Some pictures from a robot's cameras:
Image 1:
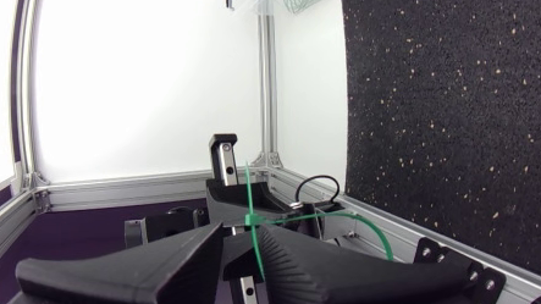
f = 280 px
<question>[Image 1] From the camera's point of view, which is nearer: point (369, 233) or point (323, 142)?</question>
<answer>point (369, 233)</answer>
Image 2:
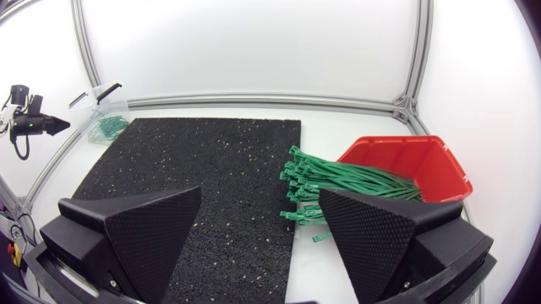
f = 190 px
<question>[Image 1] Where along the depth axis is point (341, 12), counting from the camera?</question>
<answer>53.0 cm</answer>
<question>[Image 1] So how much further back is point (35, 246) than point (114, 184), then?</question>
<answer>119.7 cm</answer>
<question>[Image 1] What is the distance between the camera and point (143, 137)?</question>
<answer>74.1 cm</answer>
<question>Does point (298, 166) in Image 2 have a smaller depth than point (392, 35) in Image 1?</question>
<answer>yes</answer>
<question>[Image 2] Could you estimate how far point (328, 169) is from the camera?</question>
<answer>27.5 cm</answer>
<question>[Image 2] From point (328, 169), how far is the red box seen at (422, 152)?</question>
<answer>20.8 cm</answer>
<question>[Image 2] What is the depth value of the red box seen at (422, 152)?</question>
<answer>27.1 cm</answer>
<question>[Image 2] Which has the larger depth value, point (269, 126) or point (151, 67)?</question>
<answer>point (151, 67)</answer>
